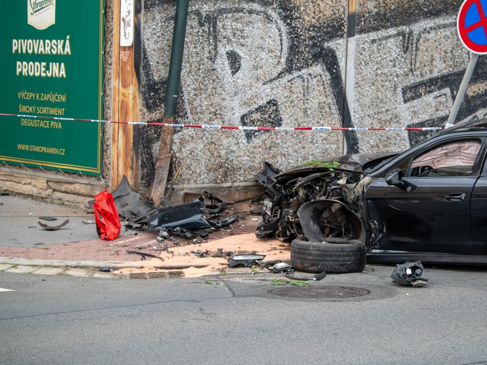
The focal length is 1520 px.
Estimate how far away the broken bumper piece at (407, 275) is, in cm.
1384.4
